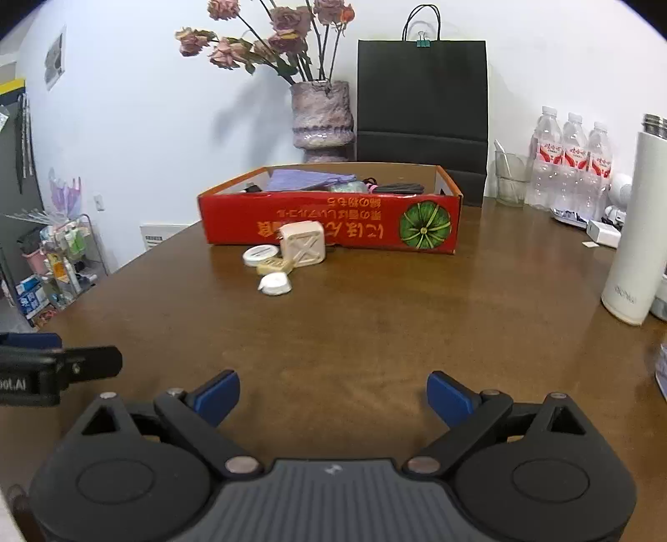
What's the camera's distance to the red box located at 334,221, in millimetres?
341 mm
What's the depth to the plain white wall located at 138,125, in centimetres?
84.4 cm
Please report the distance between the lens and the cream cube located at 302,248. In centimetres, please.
31.7 cm
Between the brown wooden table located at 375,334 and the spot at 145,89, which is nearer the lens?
the brown wooden table located at 375,334
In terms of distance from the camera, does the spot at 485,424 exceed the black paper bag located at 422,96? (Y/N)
N
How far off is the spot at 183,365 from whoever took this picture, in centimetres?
20.7 cm
